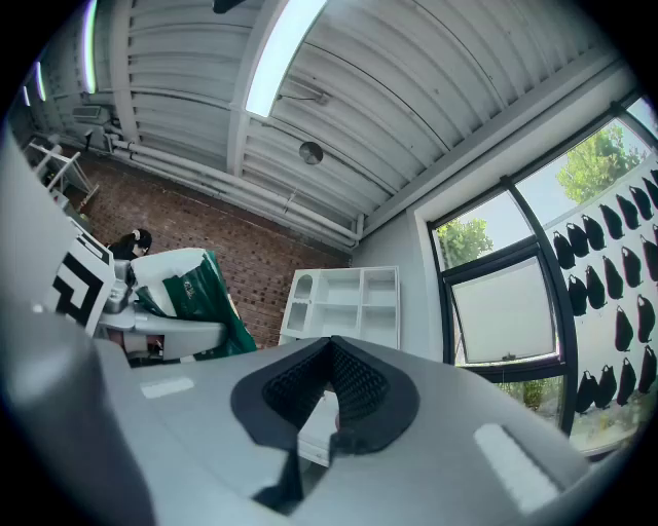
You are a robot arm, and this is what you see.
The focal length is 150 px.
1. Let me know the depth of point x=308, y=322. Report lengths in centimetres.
121.8
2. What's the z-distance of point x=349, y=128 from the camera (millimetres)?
1127
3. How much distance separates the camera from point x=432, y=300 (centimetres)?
107.0
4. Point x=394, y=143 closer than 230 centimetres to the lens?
yes
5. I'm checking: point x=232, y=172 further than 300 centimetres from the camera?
no
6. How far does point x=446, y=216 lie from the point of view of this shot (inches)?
54.4
